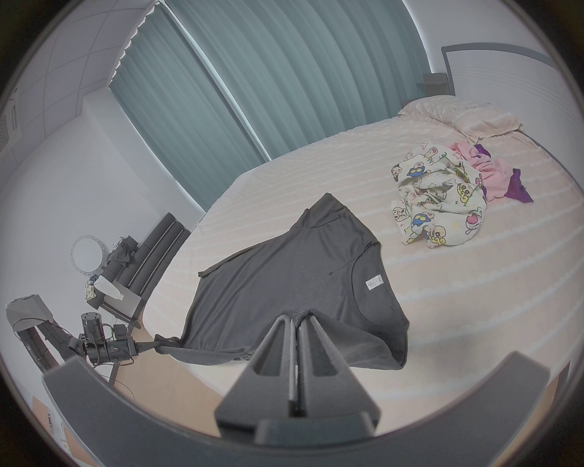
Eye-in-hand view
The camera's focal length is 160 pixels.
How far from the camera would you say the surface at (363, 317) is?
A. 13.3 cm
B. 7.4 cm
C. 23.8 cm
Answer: C. 23.8 cm
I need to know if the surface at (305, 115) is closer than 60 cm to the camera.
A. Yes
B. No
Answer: B. No
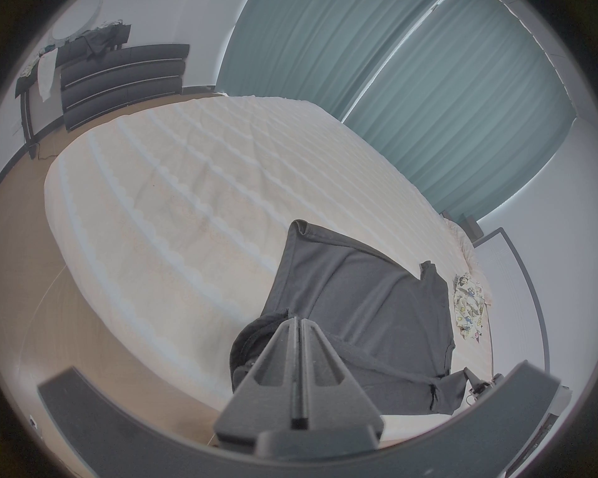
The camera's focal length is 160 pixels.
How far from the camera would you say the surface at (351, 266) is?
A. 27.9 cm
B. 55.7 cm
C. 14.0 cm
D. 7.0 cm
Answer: A. 27.9 cm
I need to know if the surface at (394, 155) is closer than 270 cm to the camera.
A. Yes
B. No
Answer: A. Yes
